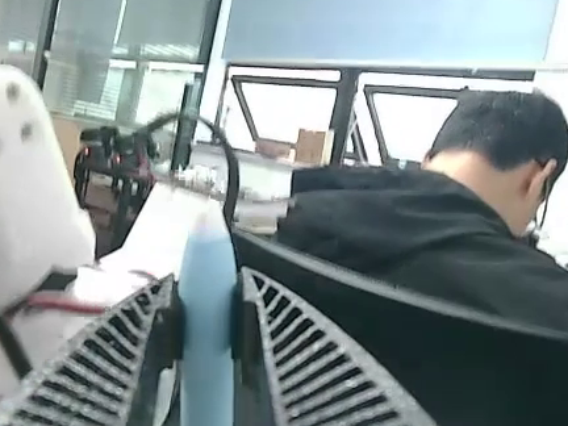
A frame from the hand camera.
closer one (point (289, 38), point (520, 137))	Point (520, 137).
distance from camera to point (101, 58)	3.38 metres.
point (381, 57) or point (530, 44) farther away	Point (381, 57).
point (368, 328) depth estimate	0.66 metres.
true distance point (289, 38) to point (101, 58)	1.14 metres.
point (109, 33) z distance from camera	3.38 metres.
line length point (520, 137) to point (530, 44)	1.71 metres.
